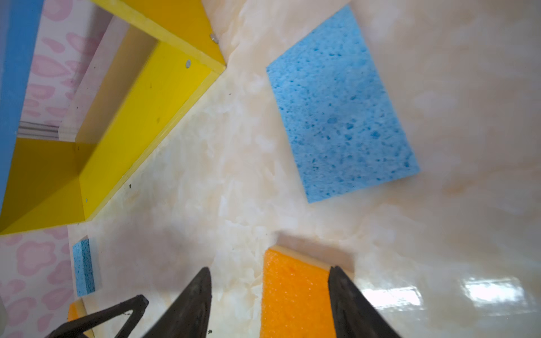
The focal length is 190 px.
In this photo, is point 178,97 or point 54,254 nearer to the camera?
point 178,97

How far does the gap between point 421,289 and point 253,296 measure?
0.147 meters

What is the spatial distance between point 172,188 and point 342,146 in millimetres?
242

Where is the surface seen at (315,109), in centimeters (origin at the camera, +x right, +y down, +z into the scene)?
(3.6, -4.4, 14.6)

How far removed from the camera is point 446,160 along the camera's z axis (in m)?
0.116

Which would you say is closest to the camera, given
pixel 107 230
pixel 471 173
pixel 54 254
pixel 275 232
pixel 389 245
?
pixel 471 173

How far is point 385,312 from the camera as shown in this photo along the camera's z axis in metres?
0.134

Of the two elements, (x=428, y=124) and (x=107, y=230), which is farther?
(x=107, y=230)

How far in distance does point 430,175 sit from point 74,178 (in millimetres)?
669

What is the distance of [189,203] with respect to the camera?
253 mm

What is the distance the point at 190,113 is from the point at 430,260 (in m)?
0.273

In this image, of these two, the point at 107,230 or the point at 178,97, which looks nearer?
the point at 178,97

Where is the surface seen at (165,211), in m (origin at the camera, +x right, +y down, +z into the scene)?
(-0.156, 0.059, 0.285)

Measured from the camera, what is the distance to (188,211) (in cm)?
25.4

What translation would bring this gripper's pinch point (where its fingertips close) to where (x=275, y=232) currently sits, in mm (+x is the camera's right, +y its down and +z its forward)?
(8, 6, 88)

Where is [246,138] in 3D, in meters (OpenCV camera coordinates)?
(-0.024, -0.031, 0.201)

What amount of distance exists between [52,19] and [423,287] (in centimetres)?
70.8

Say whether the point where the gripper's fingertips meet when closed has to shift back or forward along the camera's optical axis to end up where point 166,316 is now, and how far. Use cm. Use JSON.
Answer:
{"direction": "back", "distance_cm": 3.0}

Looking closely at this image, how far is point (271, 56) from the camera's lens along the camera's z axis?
0.602 ft

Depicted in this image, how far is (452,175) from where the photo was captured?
0.115m

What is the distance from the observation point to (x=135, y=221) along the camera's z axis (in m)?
0.336

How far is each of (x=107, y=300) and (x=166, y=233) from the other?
0.286 m

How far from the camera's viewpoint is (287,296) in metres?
0.153

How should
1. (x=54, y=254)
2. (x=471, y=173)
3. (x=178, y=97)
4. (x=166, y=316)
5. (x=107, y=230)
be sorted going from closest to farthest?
(x=166, y=316)
(x=471, y=173)
(x=178, y=97)
(x=107, y=230)
(x=54, y=254)

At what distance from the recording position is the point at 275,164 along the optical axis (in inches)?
7.17

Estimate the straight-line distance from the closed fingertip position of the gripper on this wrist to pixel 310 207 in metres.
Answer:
0.081

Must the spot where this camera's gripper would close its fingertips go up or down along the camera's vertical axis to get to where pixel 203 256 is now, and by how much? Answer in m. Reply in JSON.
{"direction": "down", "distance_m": 0.051}
